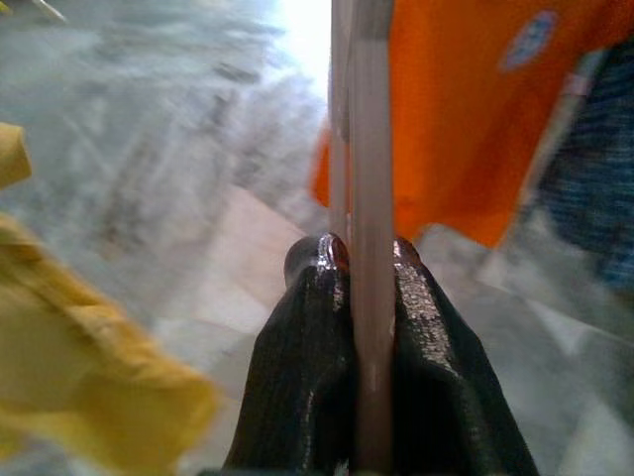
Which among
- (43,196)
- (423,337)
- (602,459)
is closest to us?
(423,337)

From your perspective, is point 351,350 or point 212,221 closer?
point 351,350

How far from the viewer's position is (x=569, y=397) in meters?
0.820

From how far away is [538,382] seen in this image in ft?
2.721

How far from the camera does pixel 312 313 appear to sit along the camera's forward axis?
6.3cm

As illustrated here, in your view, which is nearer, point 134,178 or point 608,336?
point 608,336

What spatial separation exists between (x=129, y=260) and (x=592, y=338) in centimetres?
105.2

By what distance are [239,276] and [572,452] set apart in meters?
0.759

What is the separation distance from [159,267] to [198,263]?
0.283ft

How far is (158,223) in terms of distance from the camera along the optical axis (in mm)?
992

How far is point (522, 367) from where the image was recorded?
0.842 meters

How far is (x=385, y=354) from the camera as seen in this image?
6.4 cm

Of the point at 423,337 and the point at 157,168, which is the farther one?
the point at 157,168

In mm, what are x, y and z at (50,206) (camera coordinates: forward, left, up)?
(1003, 666, 69)

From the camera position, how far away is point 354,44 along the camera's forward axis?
6.7 cm

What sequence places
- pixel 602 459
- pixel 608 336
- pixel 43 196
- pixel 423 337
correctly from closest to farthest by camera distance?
1. pixel 423 337
2. pixel 602 459
3. pixel 608 336
4. pixel 43 196

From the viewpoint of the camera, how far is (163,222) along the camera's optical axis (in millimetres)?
995

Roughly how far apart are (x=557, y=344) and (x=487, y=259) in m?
0.235

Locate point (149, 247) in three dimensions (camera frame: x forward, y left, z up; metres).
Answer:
(0.949, 0.395, -0.030)

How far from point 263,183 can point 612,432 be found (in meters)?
0.951

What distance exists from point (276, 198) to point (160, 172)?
33.1 cm

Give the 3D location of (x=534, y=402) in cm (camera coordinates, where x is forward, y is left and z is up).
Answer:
(81.3, -44.1, -33.9)

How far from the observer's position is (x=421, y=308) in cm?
6.5
